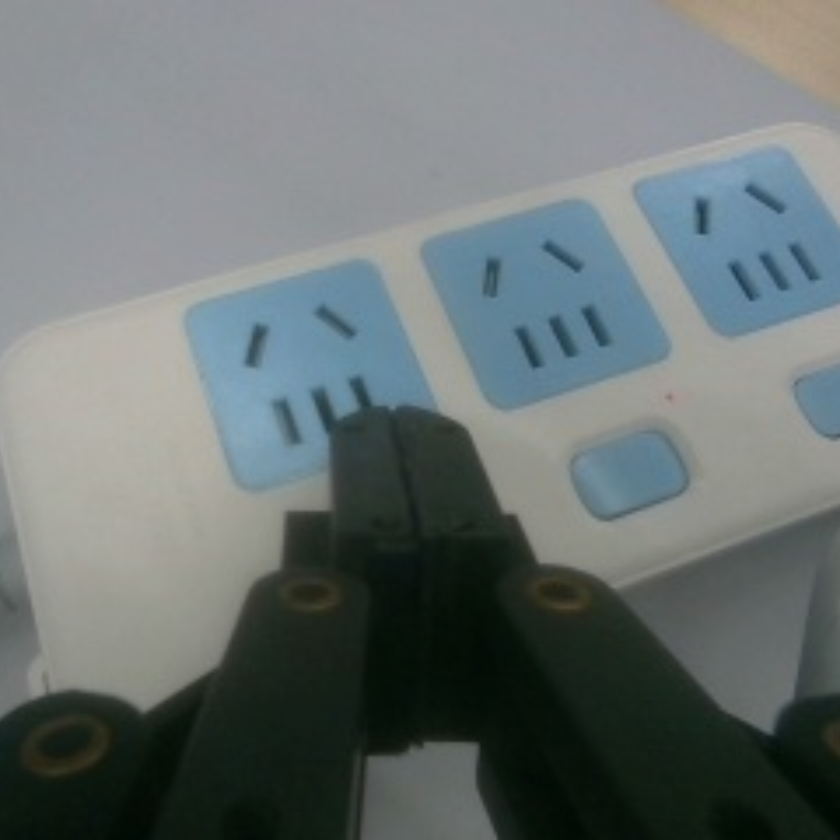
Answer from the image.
Hey, can you tell me if the blue switch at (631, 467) is narrower than 0.026 m?
(a) Yes (b) No
Answer: (a)
Assuming the blue switch stays put, should the power strip be carried down or up in the picture to reach it?
(a) up (b) down
Answer: (b)
